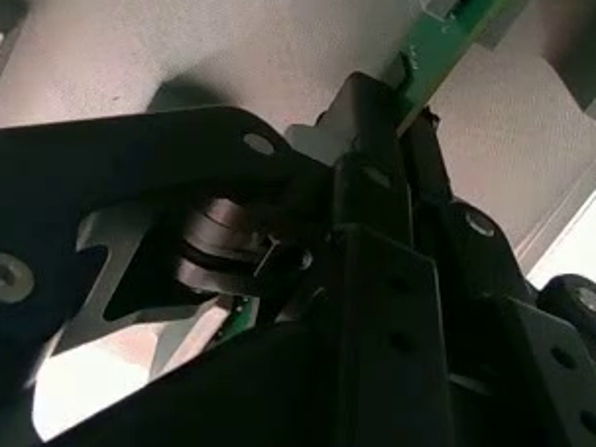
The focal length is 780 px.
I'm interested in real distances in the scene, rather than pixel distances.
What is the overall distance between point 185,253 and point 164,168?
15 mm

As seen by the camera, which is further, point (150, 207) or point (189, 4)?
point (189, 4)

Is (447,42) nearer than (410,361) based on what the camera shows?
No

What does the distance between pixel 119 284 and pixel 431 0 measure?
7.0cm

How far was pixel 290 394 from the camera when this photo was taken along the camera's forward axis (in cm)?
8.3

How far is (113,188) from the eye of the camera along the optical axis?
9.5 cm

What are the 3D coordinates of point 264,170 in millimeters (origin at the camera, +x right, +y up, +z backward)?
(-5, 8, -116)

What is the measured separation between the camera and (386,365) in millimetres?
82

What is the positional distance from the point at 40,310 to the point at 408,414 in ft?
0.121

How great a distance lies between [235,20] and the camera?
0.155m

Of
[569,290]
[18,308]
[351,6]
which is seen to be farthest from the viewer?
[351,6]

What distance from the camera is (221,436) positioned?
0.075m

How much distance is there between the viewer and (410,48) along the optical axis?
15.3 cm

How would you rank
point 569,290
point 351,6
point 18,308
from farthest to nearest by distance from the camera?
1. point 351,6
2. point 569,290
3. point 18,308

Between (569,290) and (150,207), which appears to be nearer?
(150,207)

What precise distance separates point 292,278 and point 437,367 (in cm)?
3.7

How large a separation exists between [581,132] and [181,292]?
9.9 centimetres

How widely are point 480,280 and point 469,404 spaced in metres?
0.027

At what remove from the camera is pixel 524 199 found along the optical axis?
176mm

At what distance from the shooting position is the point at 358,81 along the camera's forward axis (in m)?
0.155

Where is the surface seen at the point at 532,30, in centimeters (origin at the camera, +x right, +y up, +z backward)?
(4.7, 3.9, -15.4)

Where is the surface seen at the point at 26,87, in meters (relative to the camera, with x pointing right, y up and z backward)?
(-0.057, 0.029, -0.165)

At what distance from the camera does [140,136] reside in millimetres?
106
